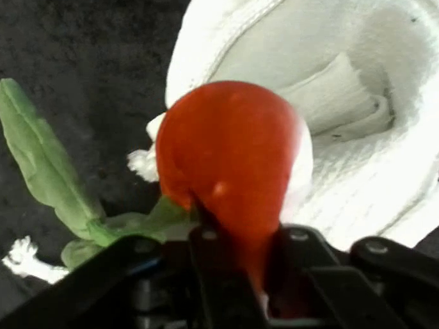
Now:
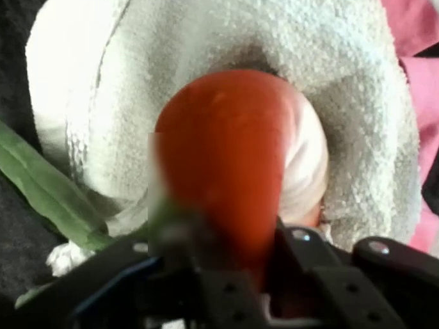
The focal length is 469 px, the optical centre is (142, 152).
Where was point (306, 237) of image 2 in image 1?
on the gripper
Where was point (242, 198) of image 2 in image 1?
moved
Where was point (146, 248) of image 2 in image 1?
on the gripper
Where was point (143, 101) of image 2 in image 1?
hidden
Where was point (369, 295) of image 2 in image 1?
on the gripper
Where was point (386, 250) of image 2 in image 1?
on the gripper
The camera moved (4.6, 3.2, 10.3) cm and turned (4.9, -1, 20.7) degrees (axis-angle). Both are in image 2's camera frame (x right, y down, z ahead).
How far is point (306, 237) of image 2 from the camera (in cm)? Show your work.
Match in image 1: it moves with the camera, so can't triangulate
Depth ≈ 12.7 cm
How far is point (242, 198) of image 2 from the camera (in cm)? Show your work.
Match in image 1: it moved, so can't triangulate
Depth ≈ 12.7 cm
